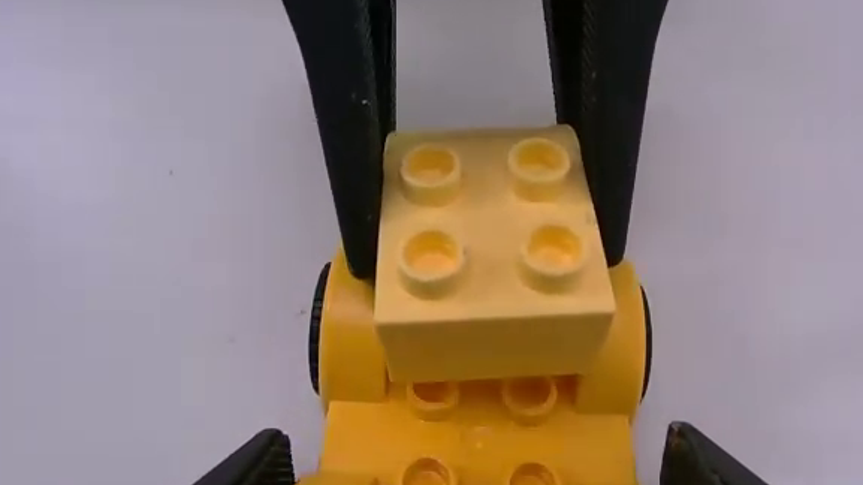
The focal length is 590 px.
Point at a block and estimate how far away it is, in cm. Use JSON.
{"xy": [494, 253], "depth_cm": 8.7}
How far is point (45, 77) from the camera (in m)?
0.189
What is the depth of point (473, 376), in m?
0.092
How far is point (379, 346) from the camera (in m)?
0.100
